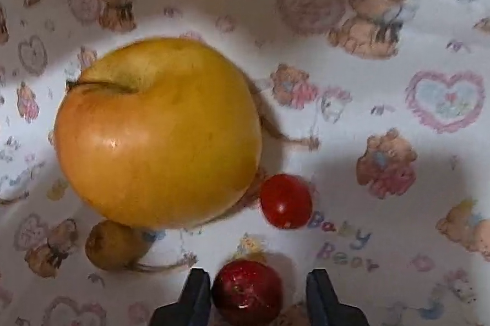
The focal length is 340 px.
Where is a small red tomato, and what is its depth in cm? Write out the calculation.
Location: (287, 203)
Edges: (286, 174), (286, 228)
Span in the image = 228 − 174 = 54 px
Real span ≈ 2.4 cm
Distance from the camera = focal length × real span ÷ span in the image = 340 × 2.4 ÷ 54 = 15.1 cm
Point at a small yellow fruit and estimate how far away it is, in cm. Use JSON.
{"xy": [113, 246], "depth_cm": 13.7}
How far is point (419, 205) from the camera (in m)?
0.155
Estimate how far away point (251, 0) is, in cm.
13.0
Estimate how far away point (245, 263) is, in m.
0.125
